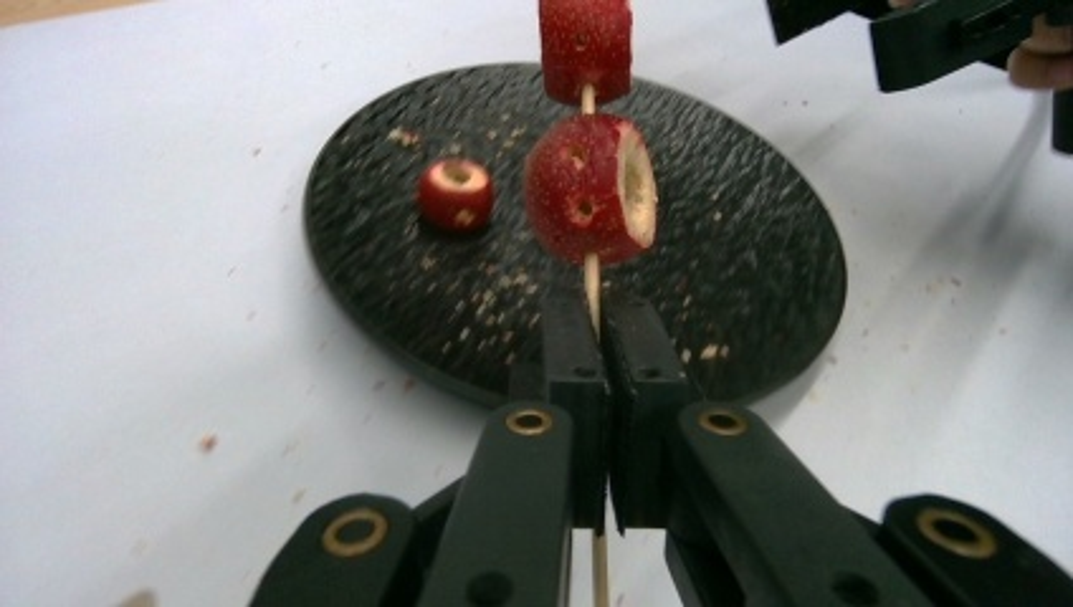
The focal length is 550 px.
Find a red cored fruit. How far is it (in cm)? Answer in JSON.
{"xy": [590, 183], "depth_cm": 8.2}
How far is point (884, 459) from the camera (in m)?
0.178
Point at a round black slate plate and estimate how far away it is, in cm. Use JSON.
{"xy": [740, 276], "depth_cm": 21.0}
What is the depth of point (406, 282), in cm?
18.4
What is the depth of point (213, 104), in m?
0.266
